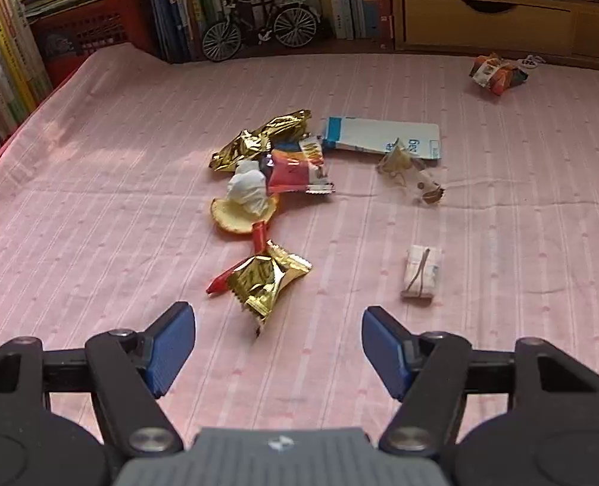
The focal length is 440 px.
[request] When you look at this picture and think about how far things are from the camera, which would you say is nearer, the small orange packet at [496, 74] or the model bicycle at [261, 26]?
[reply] The small orange packet.
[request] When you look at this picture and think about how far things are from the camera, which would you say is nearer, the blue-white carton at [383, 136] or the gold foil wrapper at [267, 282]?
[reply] The gold foil wrapper.
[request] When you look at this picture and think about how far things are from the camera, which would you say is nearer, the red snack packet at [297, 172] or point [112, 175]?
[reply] The red snack packet at [297, 172].
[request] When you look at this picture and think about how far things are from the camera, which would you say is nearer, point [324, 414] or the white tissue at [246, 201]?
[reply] Point [324, 414].
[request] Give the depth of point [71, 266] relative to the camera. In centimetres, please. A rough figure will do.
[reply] Roughly 40 cm.
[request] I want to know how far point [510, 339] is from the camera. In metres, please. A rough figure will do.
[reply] Roughly 0.29 m.
